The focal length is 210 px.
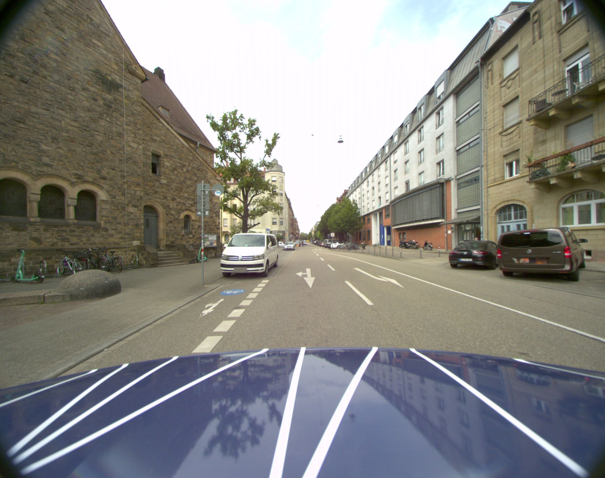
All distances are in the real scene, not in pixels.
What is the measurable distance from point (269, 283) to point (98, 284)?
5.00 meters

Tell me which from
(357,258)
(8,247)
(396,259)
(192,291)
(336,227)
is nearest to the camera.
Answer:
(192,291)

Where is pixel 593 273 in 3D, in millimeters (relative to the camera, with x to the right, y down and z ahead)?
(11859, 1307, 8685)

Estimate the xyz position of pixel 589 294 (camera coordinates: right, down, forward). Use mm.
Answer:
(8440, 1570, 6265)

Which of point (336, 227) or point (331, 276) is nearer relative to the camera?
point (331, 276)

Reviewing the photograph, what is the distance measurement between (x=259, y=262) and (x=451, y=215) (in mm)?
20900

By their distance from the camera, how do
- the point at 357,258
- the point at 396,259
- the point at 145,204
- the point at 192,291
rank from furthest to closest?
1. the point at 357,258
2. the point at 396,259
3. the point at 145,204
4. the point at 192,291

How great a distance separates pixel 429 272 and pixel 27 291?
16.0 m

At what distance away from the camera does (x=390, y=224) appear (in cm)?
3588

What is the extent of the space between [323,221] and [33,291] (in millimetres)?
67989

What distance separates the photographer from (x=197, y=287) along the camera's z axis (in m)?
7.59

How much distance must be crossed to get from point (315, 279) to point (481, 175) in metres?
17.6

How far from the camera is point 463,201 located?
781 inches

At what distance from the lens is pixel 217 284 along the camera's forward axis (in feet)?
27.2

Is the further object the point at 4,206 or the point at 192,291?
the point at 4,206

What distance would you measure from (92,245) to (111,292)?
5.98 metres

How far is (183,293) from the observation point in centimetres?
687

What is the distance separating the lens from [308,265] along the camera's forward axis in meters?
14.1

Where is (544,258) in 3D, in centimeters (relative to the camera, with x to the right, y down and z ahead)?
(822, 58, 724)

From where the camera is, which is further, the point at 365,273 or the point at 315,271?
the point at 315,271

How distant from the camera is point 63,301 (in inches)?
207

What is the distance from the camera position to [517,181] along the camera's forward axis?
14475 mm

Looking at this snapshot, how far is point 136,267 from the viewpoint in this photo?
35.4 ft
